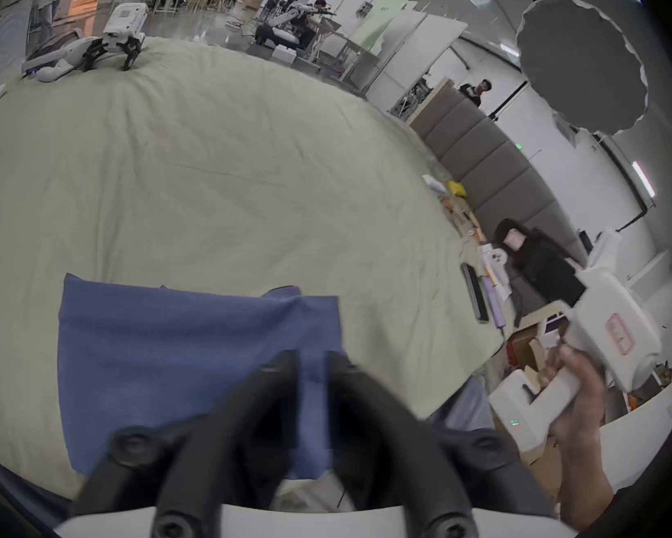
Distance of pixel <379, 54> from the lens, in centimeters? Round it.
246 cm
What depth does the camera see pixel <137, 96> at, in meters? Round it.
0.22 m
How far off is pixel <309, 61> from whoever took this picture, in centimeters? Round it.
258 cm
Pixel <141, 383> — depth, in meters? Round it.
0.11 m
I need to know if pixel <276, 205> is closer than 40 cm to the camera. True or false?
true
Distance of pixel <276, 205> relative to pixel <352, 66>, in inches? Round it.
165 in
